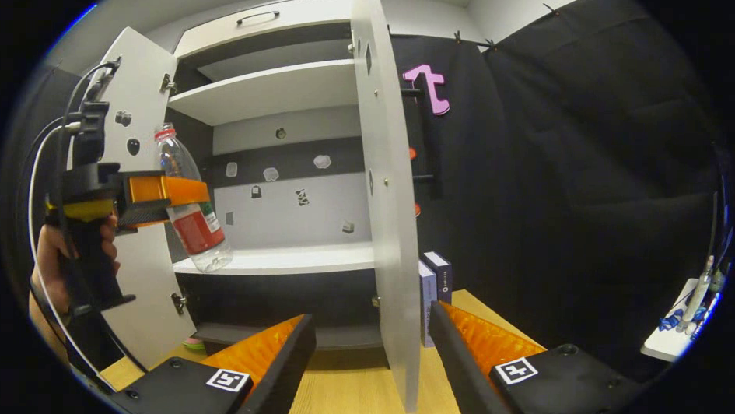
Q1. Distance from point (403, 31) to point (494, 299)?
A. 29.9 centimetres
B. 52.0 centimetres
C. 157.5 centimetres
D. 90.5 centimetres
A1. C

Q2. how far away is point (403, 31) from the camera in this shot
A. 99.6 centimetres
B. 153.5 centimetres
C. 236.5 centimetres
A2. A

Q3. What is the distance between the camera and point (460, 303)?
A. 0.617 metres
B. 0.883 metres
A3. B

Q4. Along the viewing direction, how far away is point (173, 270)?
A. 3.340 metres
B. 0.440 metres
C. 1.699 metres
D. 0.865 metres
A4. B

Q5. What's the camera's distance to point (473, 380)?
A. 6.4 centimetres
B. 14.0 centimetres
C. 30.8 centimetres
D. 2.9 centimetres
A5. A

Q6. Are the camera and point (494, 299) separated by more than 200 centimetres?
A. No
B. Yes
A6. A

